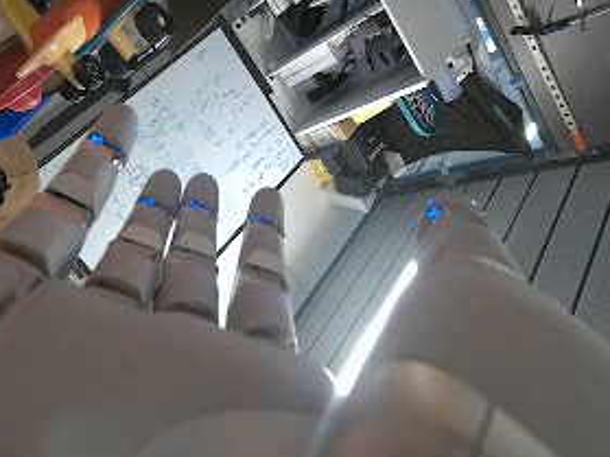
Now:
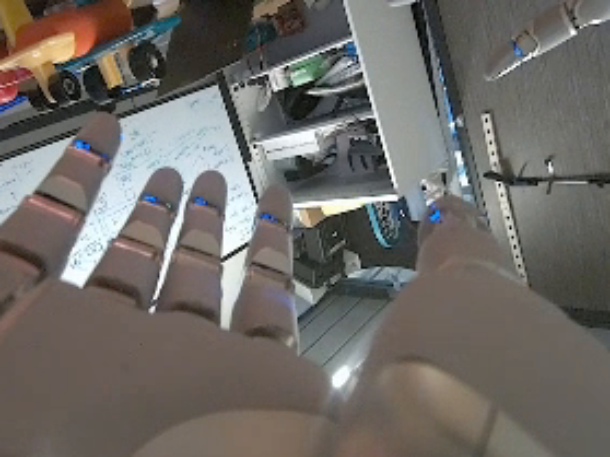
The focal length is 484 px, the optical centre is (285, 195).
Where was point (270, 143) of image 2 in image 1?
[285, 69]
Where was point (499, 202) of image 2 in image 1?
[532, 55]
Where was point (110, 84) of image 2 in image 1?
[125, 56]
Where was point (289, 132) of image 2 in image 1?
[302, 52]
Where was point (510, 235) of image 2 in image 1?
[550, 86]
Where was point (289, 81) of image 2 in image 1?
[290, 0]
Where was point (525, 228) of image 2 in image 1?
[565, 74]
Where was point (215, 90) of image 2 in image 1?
[219, 34]
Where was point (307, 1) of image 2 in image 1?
out of view
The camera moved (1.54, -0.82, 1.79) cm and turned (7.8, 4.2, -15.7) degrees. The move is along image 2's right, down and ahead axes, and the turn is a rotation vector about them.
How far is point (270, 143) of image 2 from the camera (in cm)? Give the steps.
In image 1: (285, 69)
Lens distortion: small, but non-square pixels can throw off triangulation
Estimated depth ≈ 223.7 cm
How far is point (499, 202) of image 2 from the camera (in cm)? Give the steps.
In image 1: (532, 55)
Lens distortion: small, but non-square pixels can throw off triangulation
Estimated depth ≈ 197.0 cm
